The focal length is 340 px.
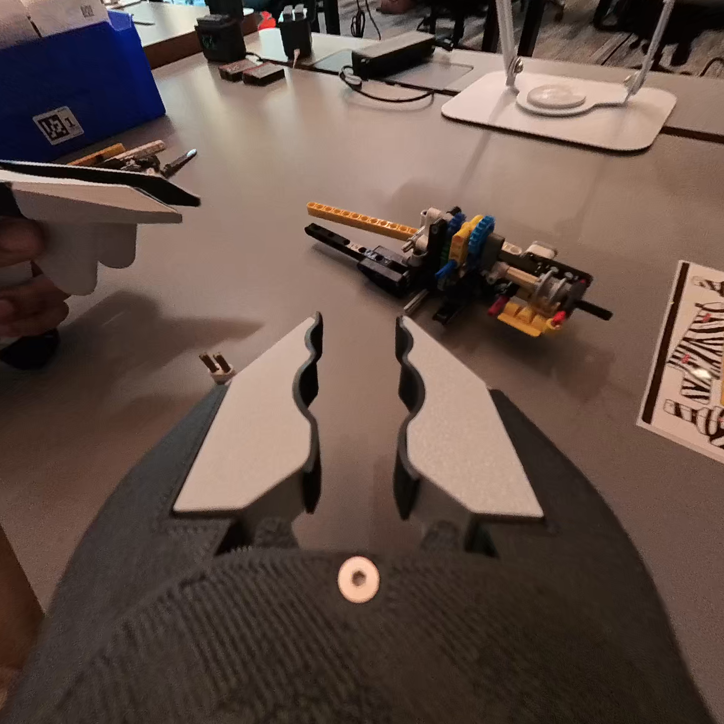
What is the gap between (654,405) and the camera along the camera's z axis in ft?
0.59

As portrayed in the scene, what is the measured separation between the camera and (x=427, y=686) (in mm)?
42

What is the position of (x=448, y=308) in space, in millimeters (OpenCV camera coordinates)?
(53, -34, 208)

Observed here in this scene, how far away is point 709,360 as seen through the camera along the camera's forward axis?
192 mm

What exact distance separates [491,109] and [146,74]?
0.44m

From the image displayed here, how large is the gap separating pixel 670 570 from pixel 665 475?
4.0cm

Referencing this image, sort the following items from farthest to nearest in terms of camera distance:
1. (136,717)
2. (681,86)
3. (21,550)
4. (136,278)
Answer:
(681,86), (136,278), (21,550), (136,717)

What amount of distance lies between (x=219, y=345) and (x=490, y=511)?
20.4cm

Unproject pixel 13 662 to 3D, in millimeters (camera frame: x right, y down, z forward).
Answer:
(-207, 177, 206)

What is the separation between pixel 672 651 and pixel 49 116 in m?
0.62

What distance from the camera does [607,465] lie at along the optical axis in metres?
0.17

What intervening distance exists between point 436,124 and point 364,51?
0.784 ft

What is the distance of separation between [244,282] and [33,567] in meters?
0.20

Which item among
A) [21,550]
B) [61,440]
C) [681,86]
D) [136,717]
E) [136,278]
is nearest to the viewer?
[136,717]

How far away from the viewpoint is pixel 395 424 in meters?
0.19

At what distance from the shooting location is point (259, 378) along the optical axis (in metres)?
0.10

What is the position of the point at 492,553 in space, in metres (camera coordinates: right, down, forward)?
(0.023, 0.034, 0.061)

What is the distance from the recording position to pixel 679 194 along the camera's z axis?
27.7 cm

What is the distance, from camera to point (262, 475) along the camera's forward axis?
0.07 metres

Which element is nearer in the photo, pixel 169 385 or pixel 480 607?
pixel 480 607

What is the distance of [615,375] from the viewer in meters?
0.19

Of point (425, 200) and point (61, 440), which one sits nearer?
point (61, 440)

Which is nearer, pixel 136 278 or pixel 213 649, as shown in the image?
pixel 213 649
